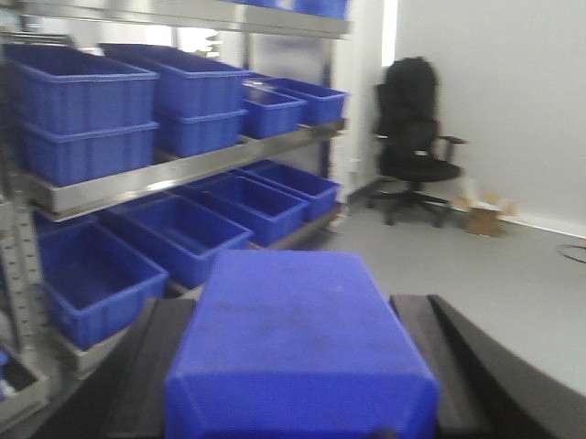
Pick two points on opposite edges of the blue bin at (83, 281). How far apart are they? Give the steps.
Actual size ~ 36.1 cm
Edges: (49, 312), (127, 243)
Size in the image = sqrt((127 - 49)**2 + (312 - 243)**2) = 104 px
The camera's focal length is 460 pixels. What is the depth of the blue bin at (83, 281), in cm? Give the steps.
Distance from the camera = focal length * actual size / size in the image = 460 * 36.1 / 104 = 159.7 cm
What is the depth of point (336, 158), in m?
2.890
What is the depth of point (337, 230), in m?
2.886
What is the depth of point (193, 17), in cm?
146.4
